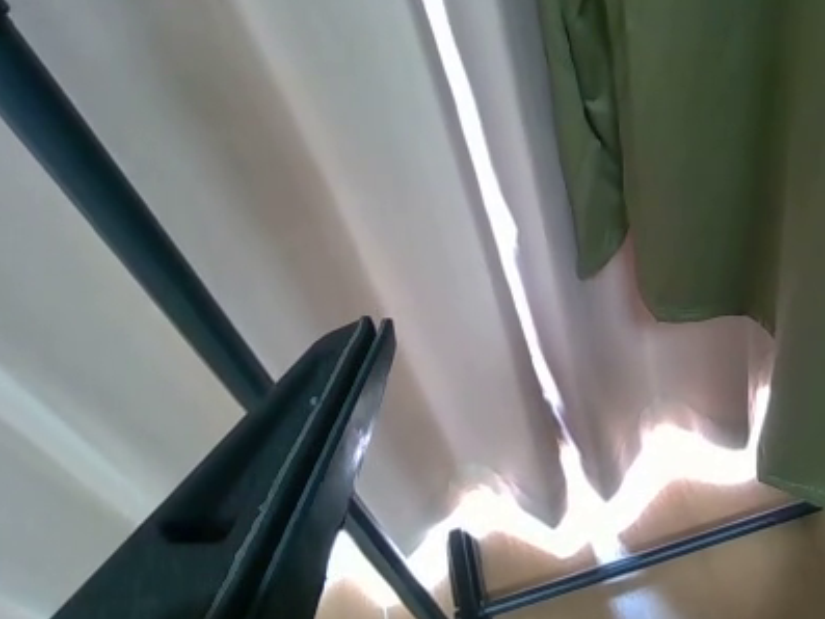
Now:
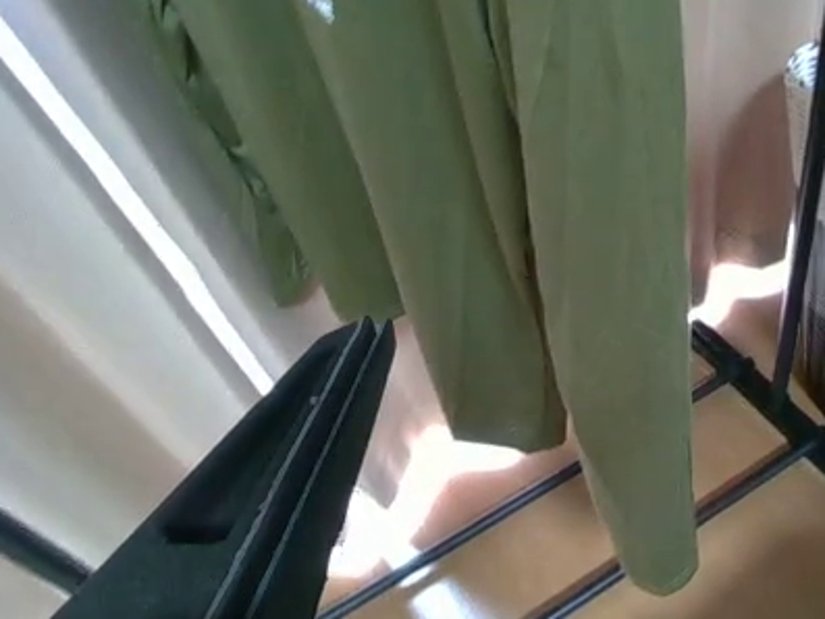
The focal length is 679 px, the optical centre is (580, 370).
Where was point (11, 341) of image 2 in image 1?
[327, 269]
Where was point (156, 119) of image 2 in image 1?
[533, 64]
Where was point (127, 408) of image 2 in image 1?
[403, 350]
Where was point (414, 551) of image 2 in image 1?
[622, 547]
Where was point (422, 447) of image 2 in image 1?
[653, 442]
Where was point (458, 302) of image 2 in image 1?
out of view
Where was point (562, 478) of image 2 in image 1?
[795, 512]
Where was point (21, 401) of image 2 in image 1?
[322, 329]
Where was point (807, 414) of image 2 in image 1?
out of view
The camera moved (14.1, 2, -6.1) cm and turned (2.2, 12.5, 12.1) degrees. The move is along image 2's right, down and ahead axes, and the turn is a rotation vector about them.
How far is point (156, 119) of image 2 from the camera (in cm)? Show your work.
Same point in image 1: (533, 64)
Lens distortion: small
Corrected for the turn = (533, 64) rotated by (-2.2, -12.5, -12.1) degrees = (319, 113)
Shift in x = 319 - 156 = 163 px
Pixels from centre = 319 - 580 = -261 px
Depth = (focal length × move right - pixels from centre × move ahead) / shift = (679 × 14.1 - (-261) × (-6.1)) / 163 = (9573.9 - 1592.1) / 163 = 7981.8 / 163 = 49.0 cm
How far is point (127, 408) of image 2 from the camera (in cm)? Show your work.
Same point in image 1: (403, 350)
Lens distortion: small
Corrected for the turn = (403, 350) rotated by (-2.2, -12.5, -12.1) degrees = (236, 433)
Shift in x = 236 - 127 = 109 px
Pixels from centre = 236 - 580 = -344 px
Depth = (focal length × move right - pixels from centre × move ahead) / shift = (679 × 14.1 - (-344) × (-6.1)) / 109 = (9573.9 - 2098.4) / 109 = 7475.5 / 109 = 68.6 cm
